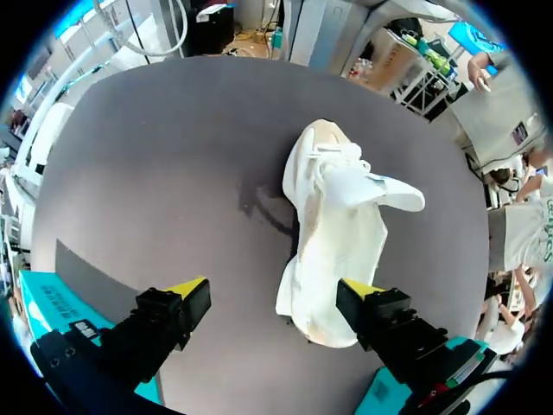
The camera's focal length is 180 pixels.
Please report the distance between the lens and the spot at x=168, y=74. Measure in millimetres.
301 millimetres
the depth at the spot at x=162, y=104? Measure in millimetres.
279 millimetres
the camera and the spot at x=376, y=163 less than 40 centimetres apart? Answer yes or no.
Yes
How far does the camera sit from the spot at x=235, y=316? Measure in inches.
8.6 inches
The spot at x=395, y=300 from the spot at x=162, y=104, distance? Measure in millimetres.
448 millimetres
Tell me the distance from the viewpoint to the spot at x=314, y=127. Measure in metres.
0.221 metres
